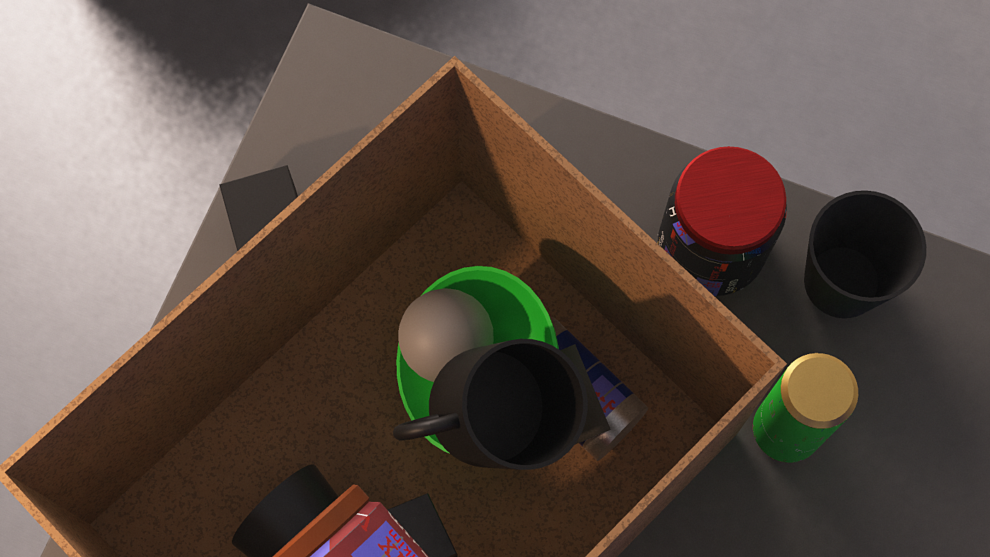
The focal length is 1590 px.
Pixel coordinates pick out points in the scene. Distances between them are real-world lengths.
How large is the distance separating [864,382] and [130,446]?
0.553 meters

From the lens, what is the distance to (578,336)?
48.57 inches

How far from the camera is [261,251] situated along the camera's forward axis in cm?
104.4

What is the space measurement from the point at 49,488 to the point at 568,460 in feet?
1.248

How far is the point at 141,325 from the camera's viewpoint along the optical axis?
2.196 meters

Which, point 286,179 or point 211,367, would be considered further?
point 286,179

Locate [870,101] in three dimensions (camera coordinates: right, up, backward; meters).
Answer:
(0.542, 0.255, -2.293)

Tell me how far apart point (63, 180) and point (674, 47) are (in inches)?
35.38

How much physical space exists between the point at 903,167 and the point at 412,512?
137.5 centimetres

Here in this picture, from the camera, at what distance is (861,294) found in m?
1.242

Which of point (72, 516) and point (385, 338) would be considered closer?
point (72, 516)

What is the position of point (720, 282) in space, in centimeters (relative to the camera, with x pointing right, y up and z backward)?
(17.1, -0.3, -120.6)

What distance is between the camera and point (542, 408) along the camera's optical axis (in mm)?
1101

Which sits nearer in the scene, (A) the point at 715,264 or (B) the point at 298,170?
(A) the point at 715,264

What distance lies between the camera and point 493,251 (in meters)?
1.254

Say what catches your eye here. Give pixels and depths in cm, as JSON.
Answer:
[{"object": "cup", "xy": [862, 253], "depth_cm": 125.1}, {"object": "mug", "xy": [505, 406], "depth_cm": 109.5}]

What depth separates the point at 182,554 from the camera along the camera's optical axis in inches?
46.64

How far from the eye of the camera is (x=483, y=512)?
1.193m
